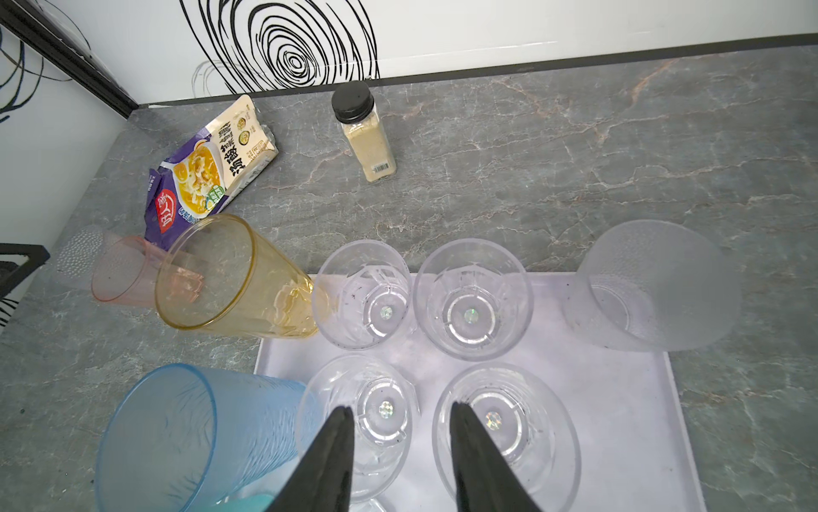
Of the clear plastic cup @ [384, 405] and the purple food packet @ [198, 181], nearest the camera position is the clear plastic cup.
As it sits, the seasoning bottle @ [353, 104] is 10.6 cm tall.
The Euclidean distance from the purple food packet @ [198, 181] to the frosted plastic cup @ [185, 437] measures 35.1 cm.
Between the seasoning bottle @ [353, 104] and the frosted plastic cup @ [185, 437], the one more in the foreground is the frosted plastic cup.
